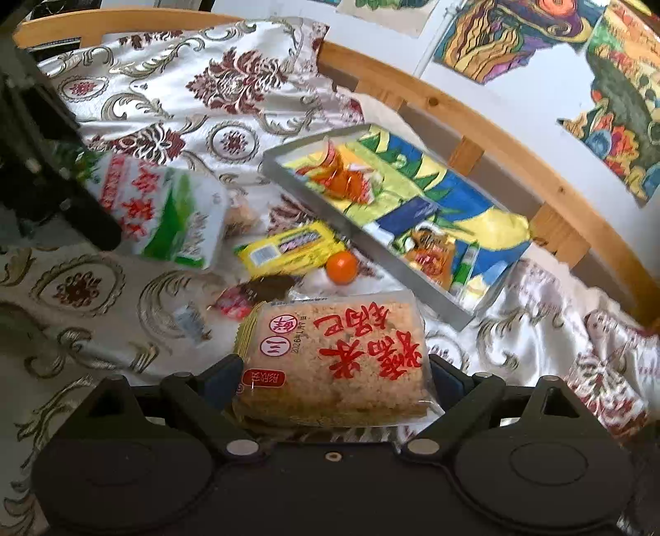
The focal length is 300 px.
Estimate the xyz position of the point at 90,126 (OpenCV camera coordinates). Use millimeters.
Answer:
(-323, -211, 273)

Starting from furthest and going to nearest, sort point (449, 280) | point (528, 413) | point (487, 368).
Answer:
point (449, 280) → point (487, 368) → point (528, 413)

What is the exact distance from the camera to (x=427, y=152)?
0.53 m

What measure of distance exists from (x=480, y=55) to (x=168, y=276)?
66.2 centimetres

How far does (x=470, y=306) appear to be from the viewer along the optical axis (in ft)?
1.08

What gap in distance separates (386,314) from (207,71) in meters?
0.55

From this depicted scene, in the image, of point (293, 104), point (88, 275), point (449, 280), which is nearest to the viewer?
point (88, 275)

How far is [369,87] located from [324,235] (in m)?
0.44

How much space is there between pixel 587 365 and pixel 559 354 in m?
0.04

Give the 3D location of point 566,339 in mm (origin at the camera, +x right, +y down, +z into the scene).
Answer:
(274, 64, 283)

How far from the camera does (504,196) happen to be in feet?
1.62

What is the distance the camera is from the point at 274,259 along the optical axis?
295mm

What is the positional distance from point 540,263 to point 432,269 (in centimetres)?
20.4

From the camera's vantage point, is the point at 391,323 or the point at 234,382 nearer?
the point at 234,382

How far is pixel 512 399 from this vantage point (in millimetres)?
76

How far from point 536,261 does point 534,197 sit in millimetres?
143

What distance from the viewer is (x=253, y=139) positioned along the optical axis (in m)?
0.41

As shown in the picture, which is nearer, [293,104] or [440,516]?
[440,516]

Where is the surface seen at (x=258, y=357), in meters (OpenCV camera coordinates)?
(-0.034, 0.033, 0.135)

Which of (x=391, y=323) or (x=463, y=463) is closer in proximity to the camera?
(x=463, y=463)

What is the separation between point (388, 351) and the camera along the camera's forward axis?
0.13 meters

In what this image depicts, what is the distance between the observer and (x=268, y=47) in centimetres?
44.7

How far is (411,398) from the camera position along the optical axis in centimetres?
11.6
